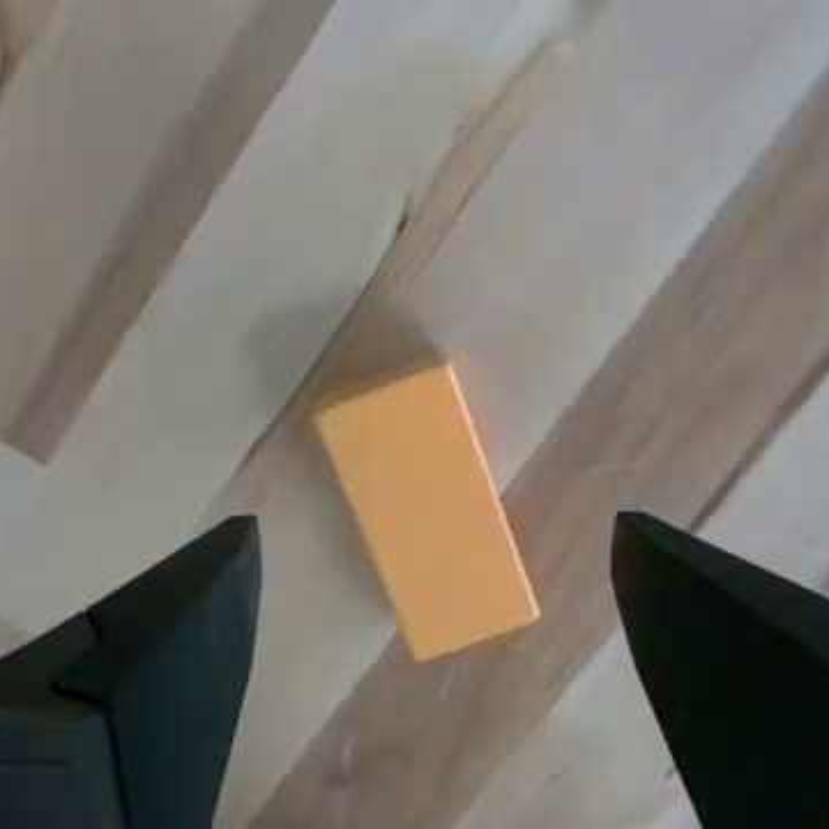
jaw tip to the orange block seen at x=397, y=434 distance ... 2.0 in
